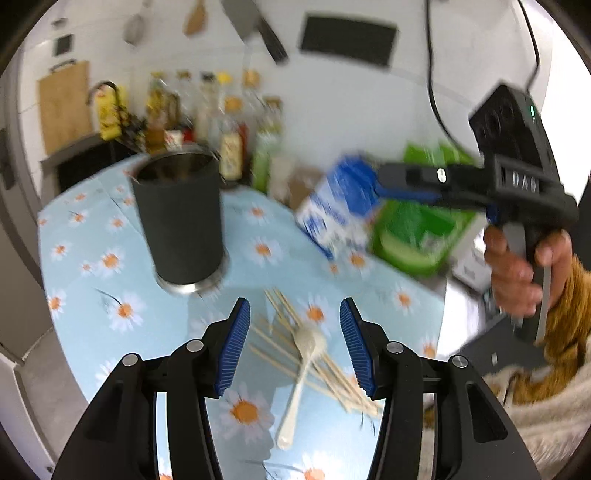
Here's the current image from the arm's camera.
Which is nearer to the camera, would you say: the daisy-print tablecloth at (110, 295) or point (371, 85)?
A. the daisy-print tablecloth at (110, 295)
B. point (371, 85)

A.

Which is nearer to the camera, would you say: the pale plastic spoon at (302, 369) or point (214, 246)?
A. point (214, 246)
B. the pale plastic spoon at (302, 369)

B.

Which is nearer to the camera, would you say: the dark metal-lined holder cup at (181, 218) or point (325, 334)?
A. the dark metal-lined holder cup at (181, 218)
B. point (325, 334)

A.

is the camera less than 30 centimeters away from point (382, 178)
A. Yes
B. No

A.

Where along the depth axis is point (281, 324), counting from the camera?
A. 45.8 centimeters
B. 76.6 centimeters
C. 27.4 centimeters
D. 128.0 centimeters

C.

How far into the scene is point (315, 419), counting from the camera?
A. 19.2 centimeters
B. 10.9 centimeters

A.

